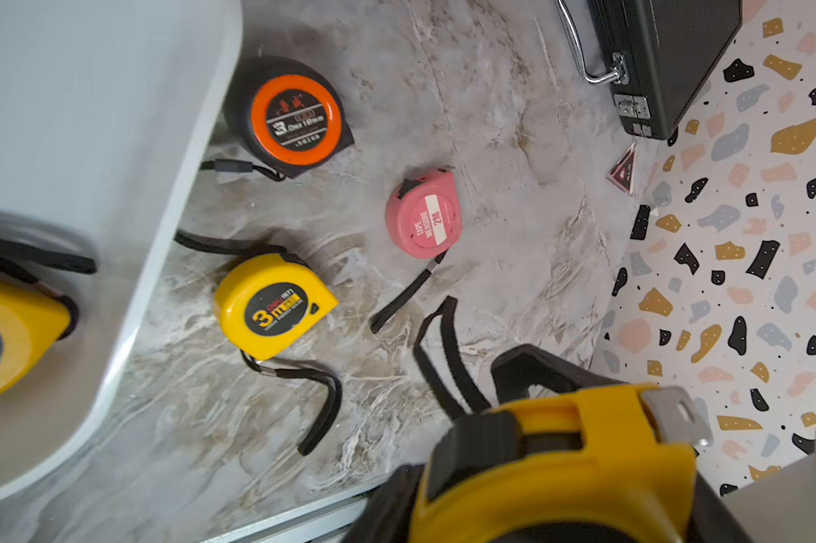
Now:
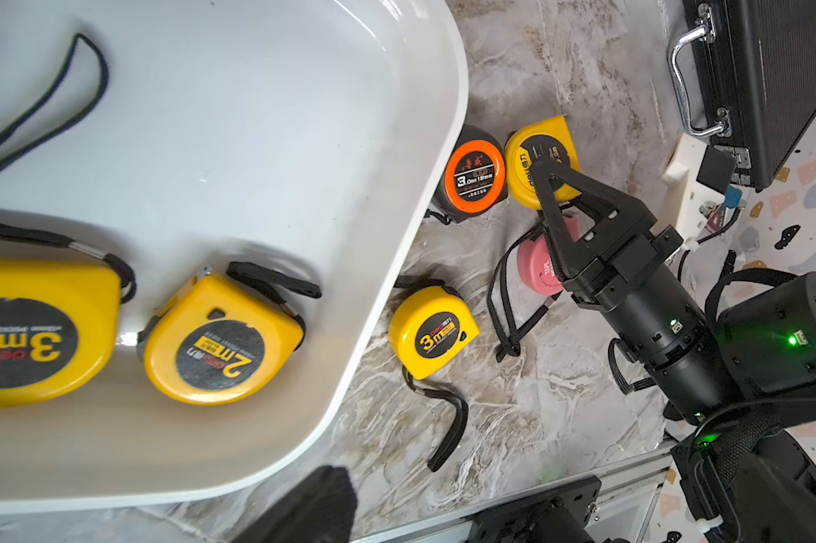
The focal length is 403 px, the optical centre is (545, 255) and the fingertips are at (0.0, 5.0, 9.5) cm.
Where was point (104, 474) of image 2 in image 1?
out of view
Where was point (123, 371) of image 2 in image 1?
out of view
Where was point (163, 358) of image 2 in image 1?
out of view
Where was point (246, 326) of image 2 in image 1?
out of view
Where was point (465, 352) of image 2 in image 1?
[329, 326]
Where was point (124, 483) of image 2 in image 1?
out of view
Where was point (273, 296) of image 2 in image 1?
[20, 275]
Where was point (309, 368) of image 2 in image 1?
[80, 360]
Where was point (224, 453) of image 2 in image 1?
out of view
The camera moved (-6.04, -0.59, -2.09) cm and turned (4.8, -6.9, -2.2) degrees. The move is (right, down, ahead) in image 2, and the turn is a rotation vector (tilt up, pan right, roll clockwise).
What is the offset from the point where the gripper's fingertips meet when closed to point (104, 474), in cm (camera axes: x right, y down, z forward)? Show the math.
In image 1: out of view, so can't triangulate
Estimated depth ~ 16.9 cm
Right of the camera ~ -18.6 cm
Down from the camera ~ 8.6 cm
From the fingertips = (right, down, depth) - fingertips = (-18.6, 8.6, 16.9) - (0.0, 5.0, 9.5) = (-18.6, 3.6, 7.4) cm
If I closed now, would that point be between the fingertips? no
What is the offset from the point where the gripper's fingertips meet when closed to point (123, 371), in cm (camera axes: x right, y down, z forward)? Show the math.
In image 1: out of view, so can't triangulate
Estimated depth ~ 19.5 cm
Right of the camera ~ -20.5 cm
Down from the camera ~ 5.2 cm
From the fingertips = (right, down, depth) - fingertips = (-20.5, 5.2, 19.5) - (0.0, 5.0, 9.5) = (-20.5, 0.2, 10.0) cm
If I closed now, would that point be between the fingertips? no
